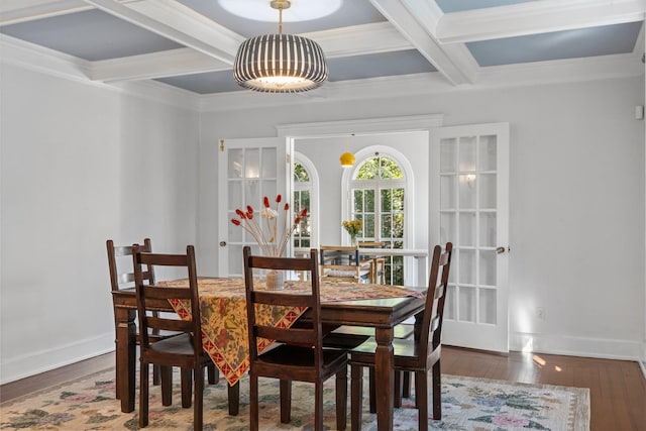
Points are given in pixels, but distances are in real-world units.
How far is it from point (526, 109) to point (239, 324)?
3572 millimetres

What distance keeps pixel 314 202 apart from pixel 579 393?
635 centimetres

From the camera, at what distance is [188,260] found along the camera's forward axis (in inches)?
126

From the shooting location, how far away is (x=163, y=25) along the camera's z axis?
12.8ft

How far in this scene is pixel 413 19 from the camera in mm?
3865

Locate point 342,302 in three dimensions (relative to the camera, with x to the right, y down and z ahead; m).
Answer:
(0.10, 0.46, 3.15)

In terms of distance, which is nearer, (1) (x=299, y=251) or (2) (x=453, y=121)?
(2) (x=453, y=121)

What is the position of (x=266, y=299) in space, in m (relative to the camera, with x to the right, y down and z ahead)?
(-0.28, 0.42, 2.98)

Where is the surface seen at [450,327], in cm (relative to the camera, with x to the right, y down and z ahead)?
(121, 106, 567)

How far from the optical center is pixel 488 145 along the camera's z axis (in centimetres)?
555

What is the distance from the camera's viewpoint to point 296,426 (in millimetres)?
3457

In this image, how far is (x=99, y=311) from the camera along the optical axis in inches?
216

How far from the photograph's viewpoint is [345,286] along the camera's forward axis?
379 centimetres

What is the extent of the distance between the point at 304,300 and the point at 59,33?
9.91ft

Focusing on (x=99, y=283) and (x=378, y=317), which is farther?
(x=99, y=283)

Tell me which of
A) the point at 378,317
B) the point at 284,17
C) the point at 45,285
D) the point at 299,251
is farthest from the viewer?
the point at 299,251

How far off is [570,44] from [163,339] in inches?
150

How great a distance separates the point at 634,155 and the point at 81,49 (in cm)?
473

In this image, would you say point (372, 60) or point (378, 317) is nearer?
point (378, 317)

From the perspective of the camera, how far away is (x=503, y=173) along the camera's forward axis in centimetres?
542

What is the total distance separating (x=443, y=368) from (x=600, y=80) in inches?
112

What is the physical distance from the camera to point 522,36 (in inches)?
180

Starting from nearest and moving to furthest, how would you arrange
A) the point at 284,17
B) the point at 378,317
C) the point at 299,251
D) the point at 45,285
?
the point at 378,317
the point at 284,17
the point at 45,285
the point at 299,251
